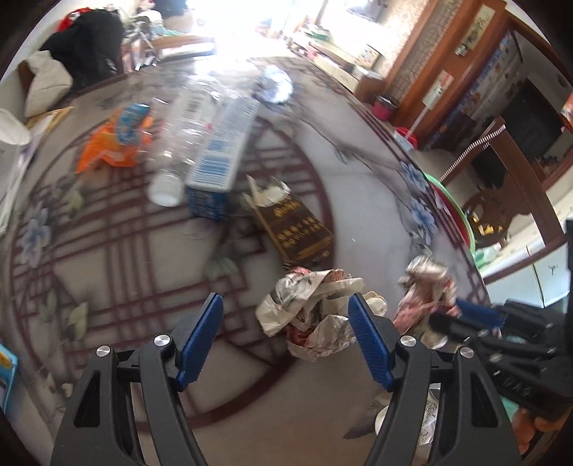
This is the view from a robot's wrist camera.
Q1. I want to know how far the point at column 409, row 257 is from the camera. Use a full sentence.
A1. The camera is separated from the point at column 409, row 257 by 0.235 m.

Q2. Which one is farther, camera-wise: the point at column 280, row 126 or the point at column 121, row 238? Use a full sentence.
A2. Of the pair the point at column 280, row 126 and the point at column 121, row 238, the one farther out is the point at column 280, row 126.

Q3. Can you tell how far the point at column 419, row 177 is from the camera? Use a full sentence.
A3. The distance between the camera and the point at column 419, row 177 comes out to 0.321 m.

Q4. How far do you reckon the point at column 307, row 398 is from the point at column 280, row 126? Use a full sentence.
A4. The distance from the point at column 307, row 398 to the point at column 280, row 126 is 0.325 m.

Q5. Give me the range from the camera to the point at column 126, row 337. Use a full sentence.
A5. The camera sees the point at column 126, row 337 at a depth of 0.131 m.

